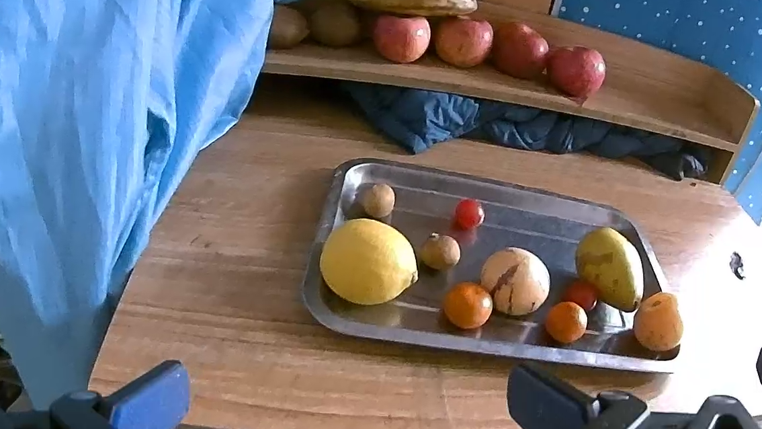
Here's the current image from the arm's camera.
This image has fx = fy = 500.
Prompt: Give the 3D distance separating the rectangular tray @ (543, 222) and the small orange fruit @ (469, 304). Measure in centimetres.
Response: 16.6

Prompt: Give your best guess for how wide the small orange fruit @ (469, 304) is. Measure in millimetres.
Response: 32

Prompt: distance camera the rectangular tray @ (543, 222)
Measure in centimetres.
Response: 44.1

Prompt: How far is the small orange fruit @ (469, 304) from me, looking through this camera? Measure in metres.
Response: 0.324

